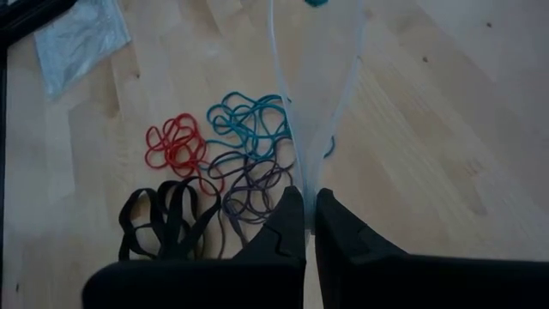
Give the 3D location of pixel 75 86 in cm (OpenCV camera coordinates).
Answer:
(-31.0, -10.7, 42.2)

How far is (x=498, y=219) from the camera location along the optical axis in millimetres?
224

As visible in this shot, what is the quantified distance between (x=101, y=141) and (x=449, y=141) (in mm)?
409

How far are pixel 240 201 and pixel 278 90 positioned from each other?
0.435 ft

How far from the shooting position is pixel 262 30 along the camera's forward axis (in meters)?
0.36

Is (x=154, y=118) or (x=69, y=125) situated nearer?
(x=154, y=118)

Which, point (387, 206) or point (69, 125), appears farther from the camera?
point (69, 125)

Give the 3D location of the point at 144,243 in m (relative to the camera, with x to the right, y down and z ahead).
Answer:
(-0.143, 0.094, 0.299)

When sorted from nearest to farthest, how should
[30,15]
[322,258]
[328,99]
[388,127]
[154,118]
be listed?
[322,258], [388,127], [328,99], [154,118], [30,15]

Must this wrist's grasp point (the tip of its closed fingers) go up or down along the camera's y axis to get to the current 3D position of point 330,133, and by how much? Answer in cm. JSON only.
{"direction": "up", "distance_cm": 4.1}

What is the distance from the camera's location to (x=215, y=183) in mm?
302

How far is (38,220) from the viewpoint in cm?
35.3

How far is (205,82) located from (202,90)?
0.01 meters

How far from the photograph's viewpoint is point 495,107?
0.25 metres

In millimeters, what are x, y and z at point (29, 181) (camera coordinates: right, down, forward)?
(-342, 36, 381)

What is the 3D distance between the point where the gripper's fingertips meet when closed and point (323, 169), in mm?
172

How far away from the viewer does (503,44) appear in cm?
27.1

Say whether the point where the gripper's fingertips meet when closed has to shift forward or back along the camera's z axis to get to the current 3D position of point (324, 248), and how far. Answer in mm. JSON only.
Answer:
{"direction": "back", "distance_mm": 35}

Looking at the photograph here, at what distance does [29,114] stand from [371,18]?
1.692 feet

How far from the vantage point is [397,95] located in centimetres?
28.2

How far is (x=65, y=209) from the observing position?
34.7cm

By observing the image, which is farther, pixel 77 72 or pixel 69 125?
pixel 77 72

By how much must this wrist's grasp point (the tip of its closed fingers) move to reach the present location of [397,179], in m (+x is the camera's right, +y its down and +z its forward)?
(0.100, 0.004, 0.146)

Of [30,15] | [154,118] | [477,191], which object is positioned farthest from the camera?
[30,15]

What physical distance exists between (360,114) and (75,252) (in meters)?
0.36

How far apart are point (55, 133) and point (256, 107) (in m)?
0.31

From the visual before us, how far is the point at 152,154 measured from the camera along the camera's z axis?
339 mm
